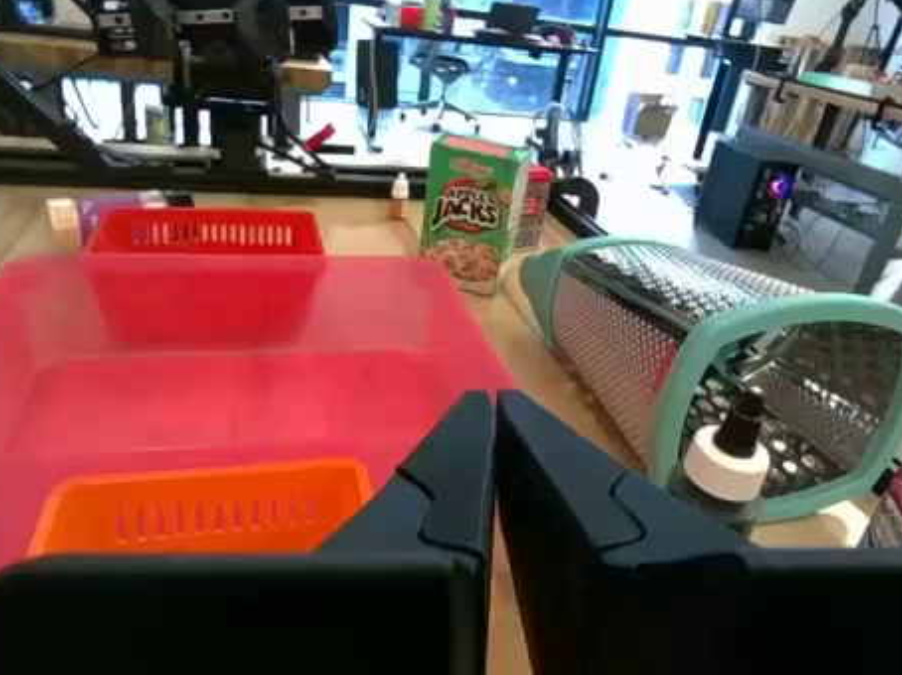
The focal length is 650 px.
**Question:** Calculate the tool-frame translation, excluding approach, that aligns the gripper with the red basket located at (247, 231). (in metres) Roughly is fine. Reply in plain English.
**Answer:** To center the red basket located at (247, 231) on the tool axis, the gripper moves 0.17m left and 0.06m down.

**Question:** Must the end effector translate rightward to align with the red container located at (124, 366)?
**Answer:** nope

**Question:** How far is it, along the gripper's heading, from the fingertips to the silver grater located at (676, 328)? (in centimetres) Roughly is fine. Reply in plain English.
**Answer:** In the gripper's forward direction, the gap from the tips to the silver grater located at (676, 328) measures 19cm.

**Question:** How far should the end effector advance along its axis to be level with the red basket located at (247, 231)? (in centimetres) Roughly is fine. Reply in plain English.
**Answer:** Only counting the approach direction, the red basket located at (247, 231) is forward of the fingertip plane by 40cm.

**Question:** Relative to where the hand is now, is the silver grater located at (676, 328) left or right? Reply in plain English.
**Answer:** Compared with the jaws, the silver grater located at (676, 328) is off to the right.

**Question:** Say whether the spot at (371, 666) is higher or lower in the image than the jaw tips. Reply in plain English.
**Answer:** In the image, the spot at (371, 666) appears lower than the jaw tips.

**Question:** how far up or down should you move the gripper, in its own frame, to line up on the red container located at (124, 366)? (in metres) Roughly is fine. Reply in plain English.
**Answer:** In the tool frame, the vertical correction needed to align with the red container located at (124, 366) is 0.11m down.

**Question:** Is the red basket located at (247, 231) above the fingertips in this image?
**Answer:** Yep.

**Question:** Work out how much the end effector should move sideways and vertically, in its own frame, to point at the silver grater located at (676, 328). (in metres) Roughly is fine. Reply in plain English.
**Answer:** In the gripper's own frame, pointing the fingers straight at the silver grater located at (676, 328) calls for a shift of 0.10m right and 0.06m down.

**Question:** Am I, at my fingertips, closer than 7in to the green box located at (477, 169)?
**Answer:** nope

